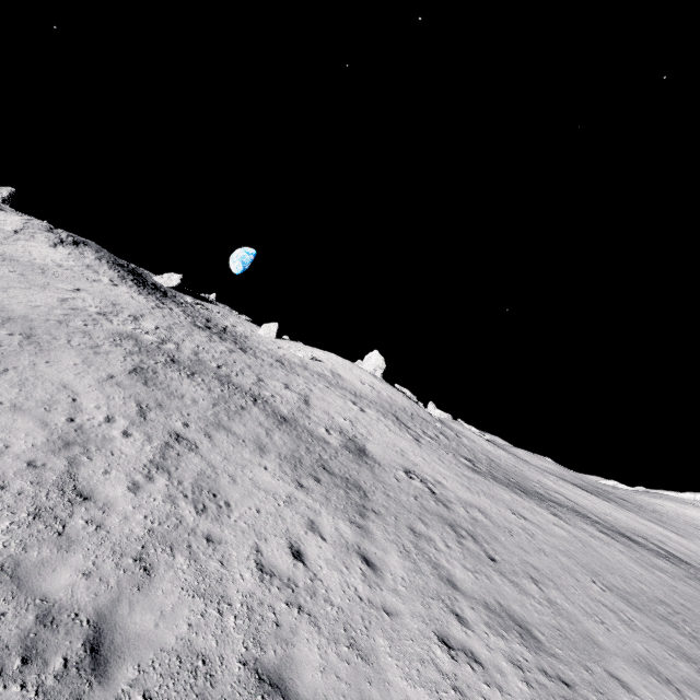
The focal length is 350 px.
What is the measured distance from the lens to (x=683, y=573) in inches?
762

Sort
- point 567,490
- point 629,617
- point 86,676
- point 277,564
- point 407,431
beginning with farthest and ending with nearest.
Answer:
point 567,490 > point 407,431 > point 629,617 > point 277,564 > point 86,676

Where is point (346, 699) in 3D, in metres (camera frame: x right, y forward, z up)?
(-0.06, 5.38, -5.37)

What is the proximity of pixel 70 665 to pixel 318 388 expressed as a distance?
78.1 feet

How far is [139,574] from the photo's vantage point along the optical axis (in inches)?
237

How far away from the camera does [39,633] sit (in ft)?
14.9

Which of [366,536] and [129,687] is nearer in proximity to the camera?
[129,687]

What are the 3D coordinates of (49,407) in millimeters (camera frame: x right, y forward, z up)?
(-8511, 9922, -1628)

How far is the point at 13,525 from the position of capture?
19.4ft

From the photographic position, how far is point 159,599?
5723 millimetres

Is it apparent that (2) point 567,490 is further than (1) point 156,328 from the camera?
Yes

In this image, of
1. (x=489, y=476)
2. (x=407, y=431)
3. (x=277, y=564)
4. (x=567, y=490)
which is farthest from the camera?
(x=567, y=490)

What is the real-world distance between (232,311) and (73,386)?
46.4 meters

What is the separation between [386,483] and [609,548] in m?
13.5

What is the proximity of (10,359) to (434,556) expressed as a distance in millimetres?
15056

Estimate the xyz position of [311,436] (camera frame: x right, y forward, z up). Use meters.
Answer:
(-1.82, 16.39, -4.07)

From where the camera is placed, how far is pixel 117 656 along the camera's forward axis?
4680 millimetres

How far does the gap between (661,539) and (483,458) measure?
14.0m

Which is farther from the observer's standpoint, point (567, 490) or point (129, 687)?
point (567, 490)

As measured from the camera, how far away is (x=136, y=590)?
5.73m

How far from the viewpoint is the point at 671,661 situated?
10008 mm

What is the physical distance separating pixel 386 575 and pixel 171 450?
697 centimetres

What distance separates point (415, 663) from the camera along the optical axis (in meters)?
6.52
